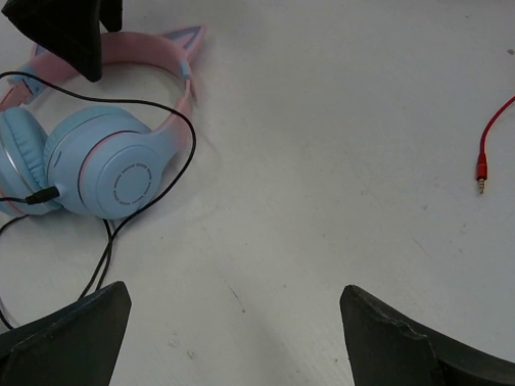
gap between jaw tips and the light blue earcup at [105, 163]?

My estimate: 0.169 m.

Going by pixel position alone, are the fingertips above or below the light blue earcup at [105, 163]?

In the photo, the fingertips are below the light blue earcup at [105, 163].

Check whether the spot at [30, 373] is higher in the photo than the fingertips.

No.

